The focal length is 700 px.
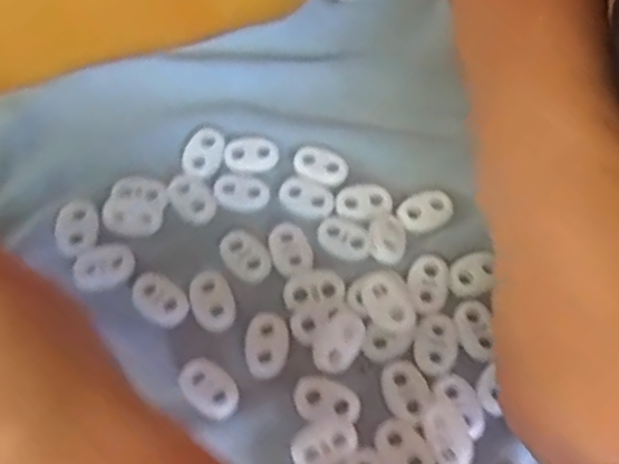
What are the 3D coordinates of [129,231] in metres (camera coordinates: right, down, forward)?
(-0.069, 0.000, 0.270)

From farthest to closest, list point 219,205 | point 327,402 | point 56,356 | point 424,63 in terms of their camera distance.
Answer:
point 424,63 > point 219,205 > point 327,402 > point 56,356

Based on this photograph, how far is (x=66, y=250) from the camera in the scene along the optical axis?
0.265 meters

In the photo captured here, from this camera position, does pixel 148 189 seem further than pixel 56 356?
Yes

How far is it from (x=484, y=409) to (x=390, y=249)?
0.215ft

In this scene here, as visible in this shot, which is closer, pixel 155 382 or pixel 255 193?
pixel 155 382

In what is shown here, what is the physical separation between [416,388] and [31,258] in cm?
15.0

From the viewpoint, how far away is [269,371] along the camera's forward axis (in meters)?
0.246

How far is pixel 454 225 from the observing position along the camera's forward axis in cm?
27.1

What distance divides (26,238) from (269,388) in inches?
4.39

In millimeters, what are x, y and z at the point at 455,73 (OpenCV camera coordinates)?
(63, -68, 298)

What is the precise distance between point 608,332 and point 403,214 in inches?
4.16

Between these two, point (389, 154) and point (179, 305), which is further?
point (389, 154)

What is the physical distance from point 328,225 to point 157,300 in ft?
0.229

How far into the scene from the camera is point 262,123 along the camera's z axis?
11.48 inches

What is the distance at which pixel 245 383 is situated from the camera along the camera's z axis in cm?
24.5

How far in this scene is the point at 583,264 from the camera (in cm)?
18.8

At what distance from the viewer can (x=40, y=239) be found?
269 mm

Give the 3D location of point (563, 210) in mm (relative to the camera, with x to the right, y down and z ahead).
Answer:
(71, -6, 194)

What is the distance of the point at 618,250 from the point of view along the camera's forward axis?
0.185 meters

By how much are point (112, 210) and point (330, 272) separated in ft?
0.284

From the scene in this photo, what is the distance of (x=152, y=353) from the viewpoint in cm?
25.1

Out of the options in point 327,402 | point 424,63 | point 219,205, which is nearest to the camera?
point 327,402
